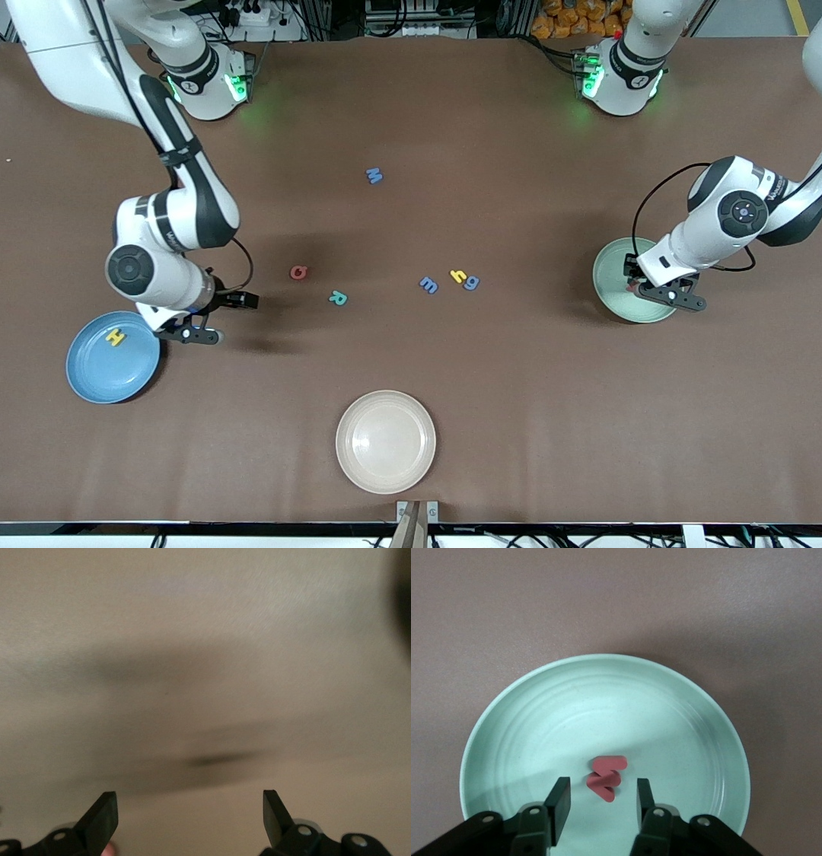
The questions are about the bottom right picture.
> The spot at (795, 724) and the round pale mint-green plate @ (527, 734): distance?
Looks like 20.4 cm.
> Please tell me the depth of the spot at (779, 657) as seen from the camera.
Its depth is about 18.1 cm.
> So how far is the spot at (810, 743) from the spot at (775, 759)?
Approximately 2.9 cm.
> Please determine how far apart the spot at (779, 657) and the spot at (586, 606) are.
My estimate is 14.4 cm.
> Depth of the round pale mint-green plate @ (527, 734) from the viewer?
Estimated at 18.6 cm.
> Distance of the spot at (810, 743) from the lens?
Somewhere near 19.2 cm.
